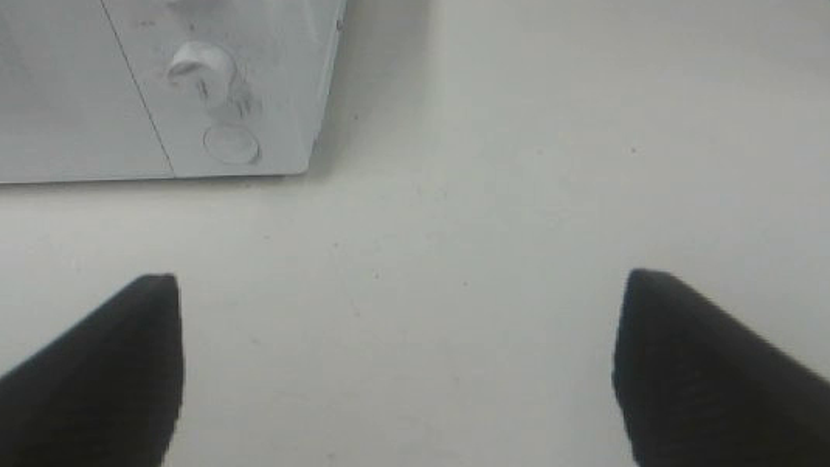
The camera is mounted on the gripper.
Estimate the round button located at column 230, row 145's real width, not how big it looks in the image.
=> The round button located at column 230, row 145: about 3.5cm.
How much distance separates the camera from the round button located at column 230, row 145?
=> Somewhere near 50.2cm.
